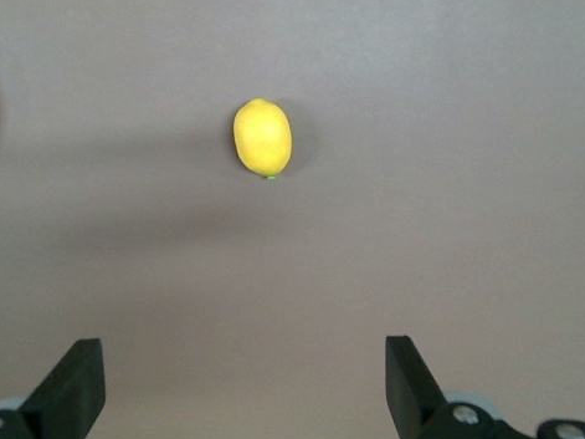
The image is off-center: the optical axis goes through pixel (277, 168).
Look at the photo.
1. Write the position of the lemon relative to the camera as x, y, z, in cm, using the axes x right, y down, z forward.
(-1.6, -4.0, 50.4)
